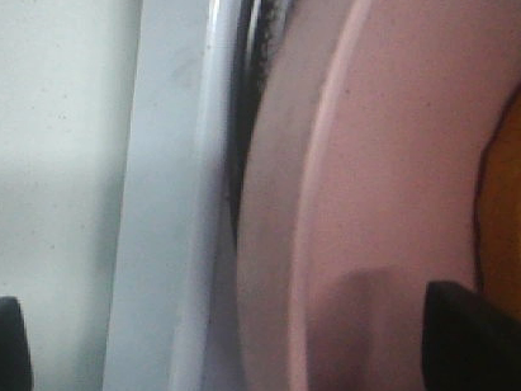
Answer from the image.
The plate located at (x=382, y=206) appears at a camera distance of 6 inches.
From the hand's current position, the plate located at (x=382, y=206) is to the right.
